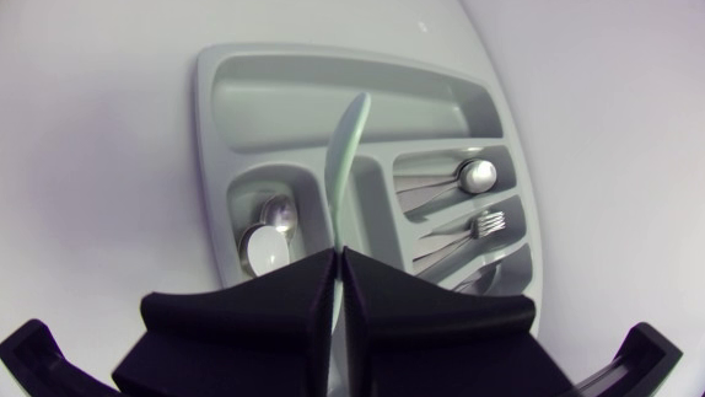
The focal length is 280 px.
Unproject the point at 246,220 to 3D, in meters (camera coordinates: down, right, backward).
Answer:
(0.015, -0.070, -0.177)

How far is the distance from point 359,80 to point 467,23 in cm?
48.9

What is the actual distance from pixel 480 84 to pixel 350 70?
203 mm

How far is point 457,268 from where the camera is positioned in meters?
0.269

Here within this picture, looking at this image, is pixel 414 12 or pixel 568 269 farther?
pixel 568 269

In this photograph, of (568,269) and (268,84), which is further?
(568,269)

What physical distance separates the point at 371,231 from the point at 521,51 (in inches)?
22.92

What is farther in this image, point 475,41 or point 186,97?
point 475,41

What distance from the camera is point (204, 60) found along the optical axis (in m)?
0.146

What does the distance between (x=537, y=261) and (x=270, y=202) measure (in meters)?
0.546

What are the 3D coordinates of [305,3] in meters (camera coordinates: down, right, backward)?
(-0.211, -0.050, -0.246)

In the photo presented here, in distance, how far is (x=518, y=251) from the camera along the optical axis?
329mm

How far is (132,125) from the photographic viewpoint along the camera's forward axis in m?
0.140

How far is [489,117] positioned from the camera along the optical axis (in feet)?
1.108

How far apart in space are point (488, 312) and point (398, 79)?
0.841ft

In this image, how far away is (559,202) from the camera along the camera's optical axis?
19.30 inches

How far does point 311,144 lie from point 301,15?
0.486ft

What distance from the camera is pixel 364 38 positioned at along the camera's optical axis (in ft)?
0.946

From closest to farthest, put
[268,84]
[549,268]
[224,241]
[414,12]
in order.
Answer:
[224,241]
[268,84]
[414,12]
[549,268]

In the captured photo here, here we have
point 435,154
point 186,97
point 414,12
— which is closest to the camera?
point 186,97

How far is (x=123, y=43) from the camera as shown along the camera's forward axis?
135 mm

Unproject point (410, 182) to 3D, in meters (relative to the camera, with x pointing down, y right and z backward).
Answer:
(-0.016, 0.058, -0.274)

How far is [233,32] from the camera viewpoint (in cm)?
19.4
